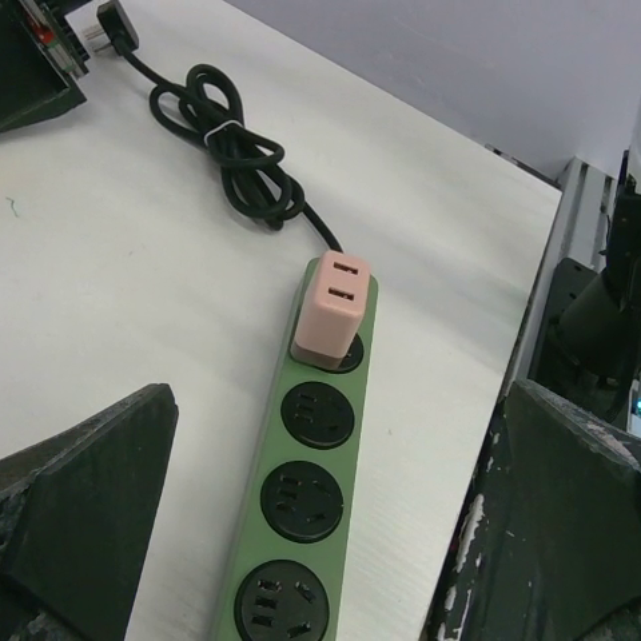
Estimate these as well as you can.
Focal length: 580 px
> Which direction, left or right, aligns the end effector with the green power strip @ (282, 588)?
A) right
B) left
B
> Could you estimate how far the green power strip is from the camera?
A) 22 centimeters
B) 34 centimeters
A
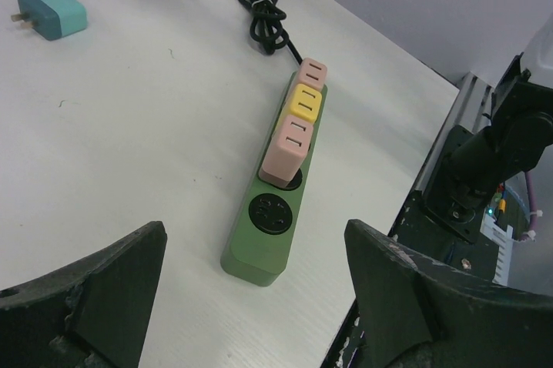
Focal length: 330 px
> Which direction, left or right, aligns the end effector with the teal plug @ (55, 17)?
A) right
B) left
B
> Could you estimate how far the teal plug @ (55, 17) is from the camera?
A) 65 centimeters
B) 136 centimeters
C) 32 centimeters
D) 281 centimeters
C
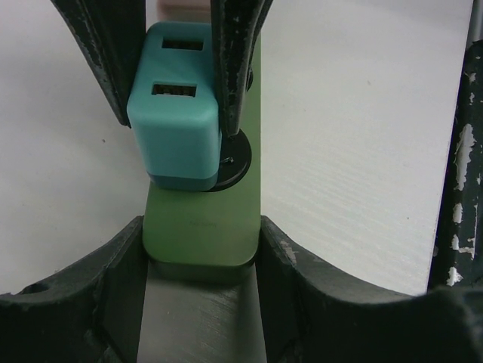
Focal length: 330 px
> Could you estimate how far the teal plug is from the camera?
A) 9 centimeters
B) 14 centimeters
A
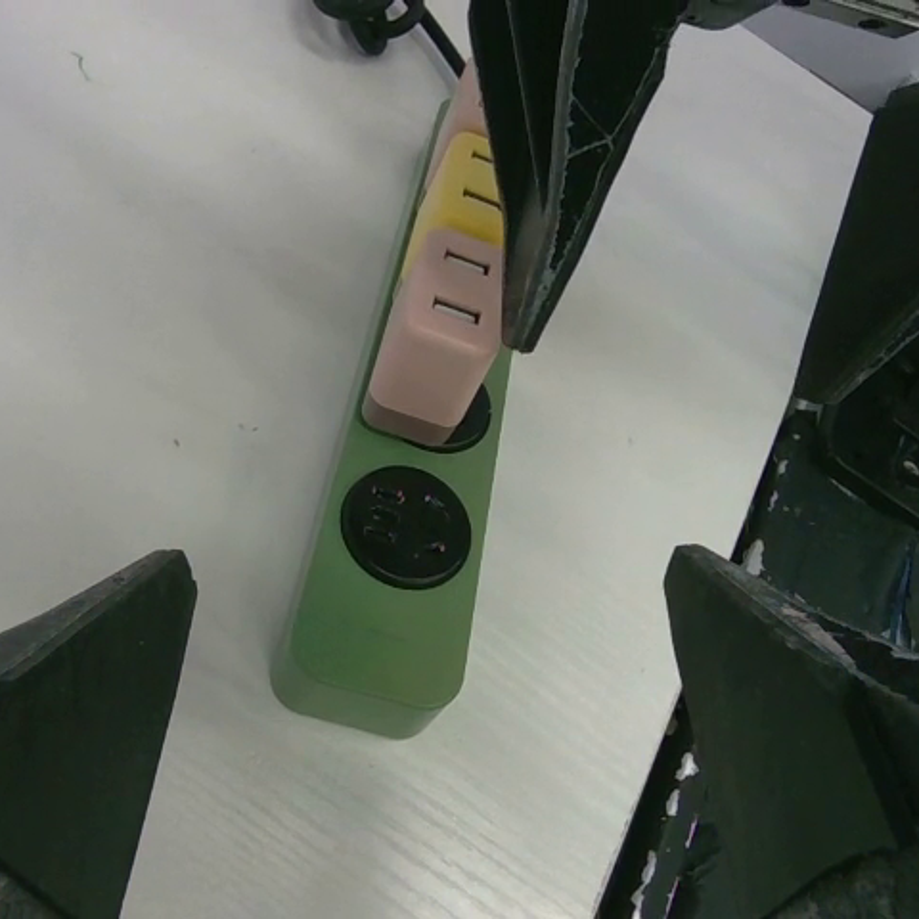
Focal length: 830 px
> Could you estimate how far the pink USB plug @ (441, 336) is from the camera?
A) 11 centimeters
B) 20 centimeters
B
